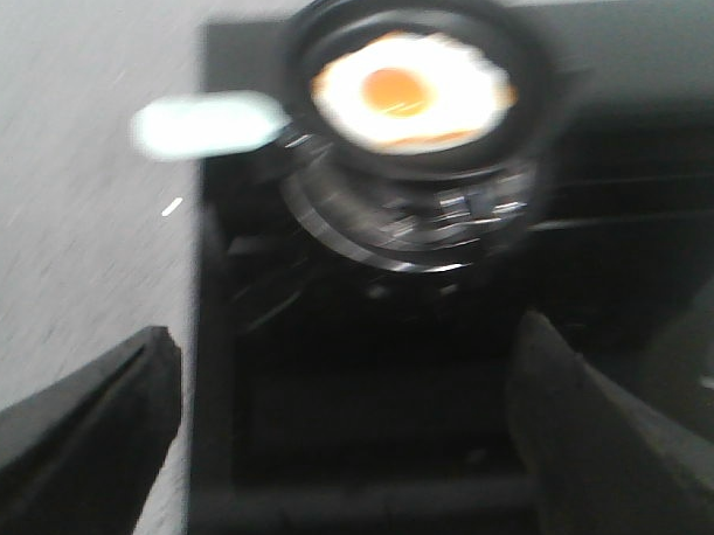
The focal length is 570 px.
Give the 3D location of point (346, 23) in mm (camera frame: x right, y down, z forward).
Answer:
(-7, -151, 351)

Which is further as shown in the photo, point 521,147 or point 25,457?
point 521,147

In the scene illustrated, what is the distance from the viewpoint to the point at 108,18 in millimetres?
462

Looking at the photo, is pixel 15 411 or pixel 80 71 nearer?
pixel 15 411

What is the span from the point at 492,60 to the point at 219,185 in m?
0.193

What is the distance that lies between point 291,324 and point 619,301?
196 millimetres

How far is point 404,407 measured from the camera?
311 mm

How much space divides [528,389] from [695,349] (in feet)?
0.915

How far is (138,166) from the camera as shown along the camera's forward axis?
1.270 ft

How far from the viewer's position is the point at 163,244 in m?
0.358

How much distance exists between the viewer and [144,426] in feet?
0.310

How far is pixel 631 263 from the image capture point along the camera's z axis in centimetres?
35.9

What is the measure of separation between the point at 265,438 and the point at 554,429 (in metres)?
0.229

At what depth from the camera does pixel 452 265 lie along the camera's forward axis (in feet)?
1.152

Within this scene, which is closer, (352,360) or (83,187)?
(352,360)

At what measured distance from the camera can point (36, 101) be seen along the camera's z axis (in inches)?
16.24

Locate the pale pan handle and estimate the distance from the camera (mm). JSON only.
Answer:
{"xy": [208, 125], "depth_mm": 258}

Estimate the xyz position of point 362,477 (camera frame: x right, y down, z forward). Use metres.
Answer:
(0.003, 0.105, 0.294)
